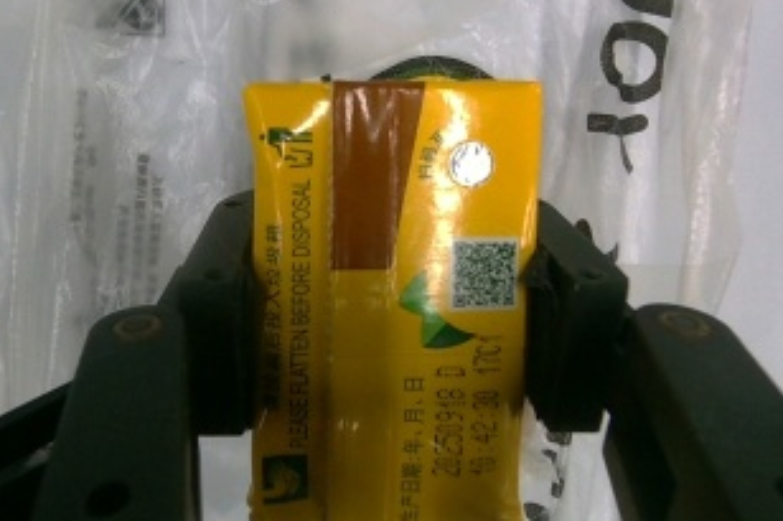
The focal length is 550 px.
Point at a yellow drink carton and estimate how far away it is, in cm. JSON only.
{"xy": [395, 293], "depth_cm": 7.7}
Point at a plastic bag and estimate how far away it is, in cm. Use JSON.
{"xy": [636, 36], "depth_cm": 18.2}
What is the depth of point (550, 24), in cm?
18.4
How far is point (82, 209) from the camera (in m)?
0.182
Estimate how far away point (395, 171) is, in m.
0.076
